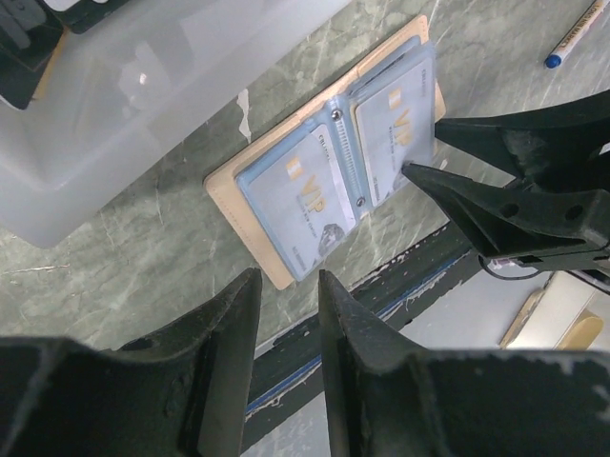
**Depth estimate for the surface at (294,439), please.**
Judging by eye, the surface at (294,439) is 37.3 cm from the camera.

**What's the length of the vector from the surface at (268,165) to the surface at (294,439)?**
The actual distance between the surface at (268,165) and the surface at (294,439) is close to 30.5 cm.

**How far from the camera would you say the surface at (532,89) is?**
The surface at (532,89) sits 34.0 cm from the camera.

